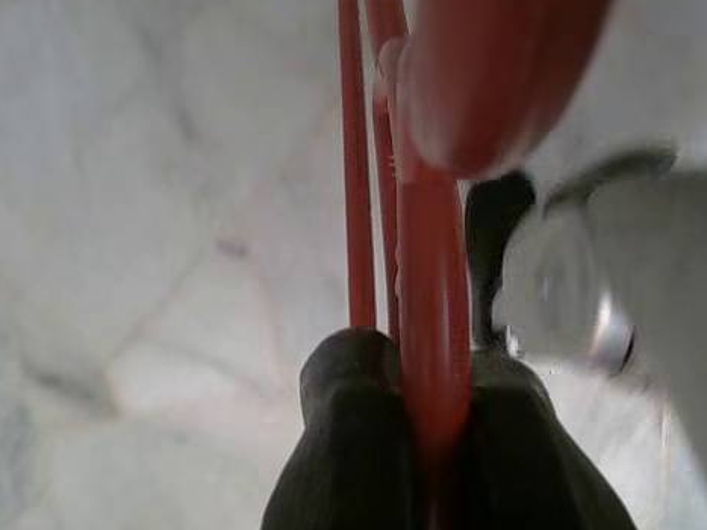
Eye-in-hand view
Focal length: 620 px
Which is further into the scene, the surface at (167, 485) or the surface at (653, 124)?
[1] the surface at (653, 124)
[2] the surface at (167, 485)
2

Checking: how far is the surface at (442, 379) from my camera right now?
[1] 3.9 cm
[2] 7.0 cm
2

Tell me how far into the scene the surface at (41, 339) sits, measured from the camera.
[1] 65.3 cm
[2] 35.8 cm
[3] 118.9 cm
[4] 216.6 cm
1

Measure how much further back the surface at (165, 303) is relative to the surface at (568, 9).
[1] 56.9 cm
[2] 103.9 cm
1

How far back from the lens is the surface at (76, 468)?
[1] 67.2 cm
[2] 265.5 cm
[3] 133.5 cm
[4] 527.9 cm
1

Let me check the distance from the surface at (167, 485) to the surface at (653, 124).
[1] 32.4 cm
[2] 62.0 cm
2

